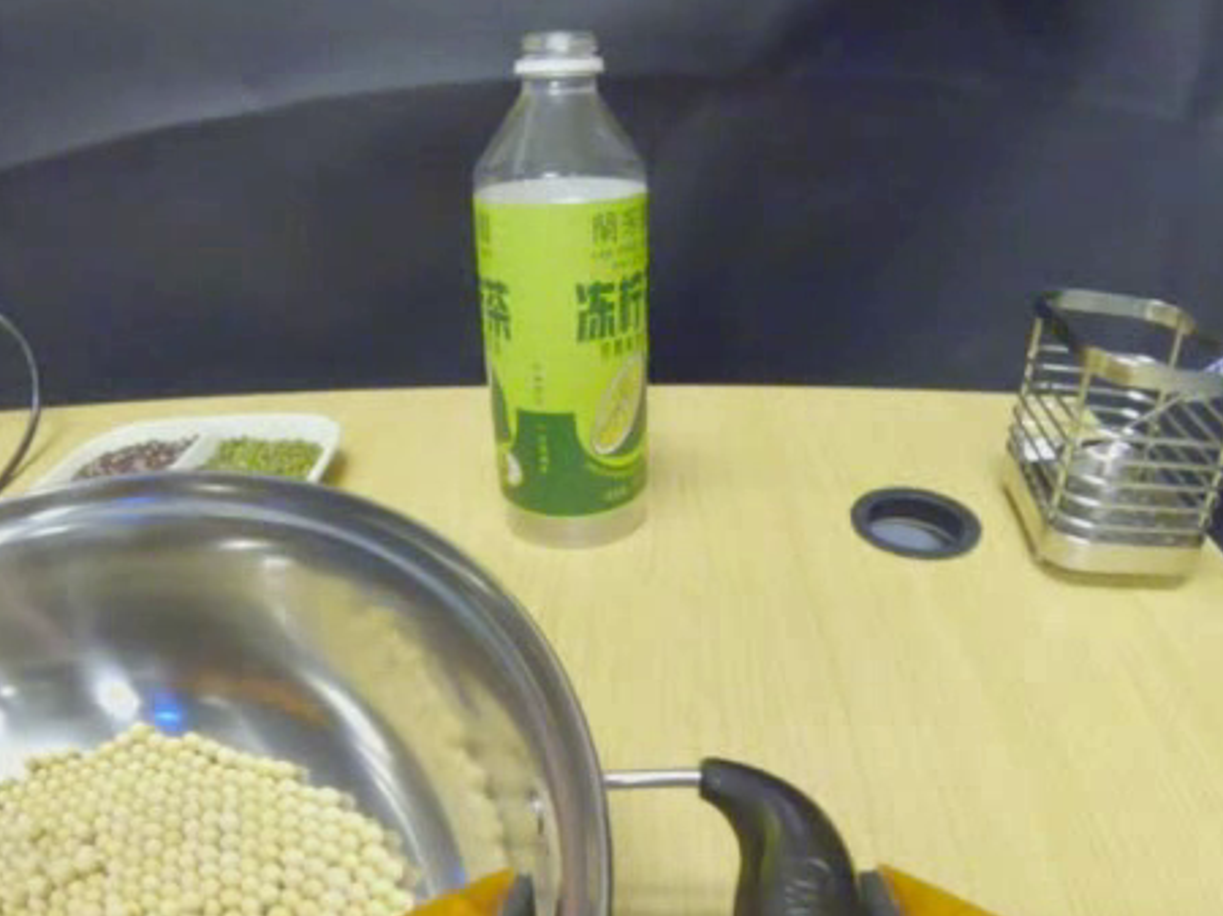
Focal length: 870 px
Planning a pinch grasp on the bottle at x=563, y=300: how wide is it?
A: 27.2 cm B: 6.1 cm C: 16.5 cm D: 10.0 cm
B: 6.1 cm

